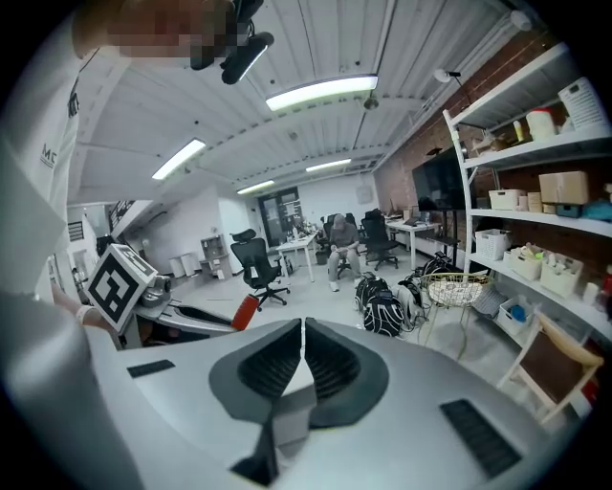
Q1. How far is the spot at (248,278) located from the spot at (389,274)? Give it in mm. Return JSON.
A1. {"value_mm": 2188}

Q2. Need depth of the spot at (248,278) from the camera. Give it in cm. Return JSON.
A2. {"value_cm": 183.3}

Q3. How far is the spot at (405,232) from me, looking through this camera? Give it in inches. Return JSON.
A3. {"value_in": 120.7}

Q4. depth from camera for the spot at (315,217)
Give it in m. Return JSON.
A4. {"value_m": 4.706}

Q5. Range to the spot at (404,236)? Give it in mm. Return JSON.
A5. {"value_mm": 3193}

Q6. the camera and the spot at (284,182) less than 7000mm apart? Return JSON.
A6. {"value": true}

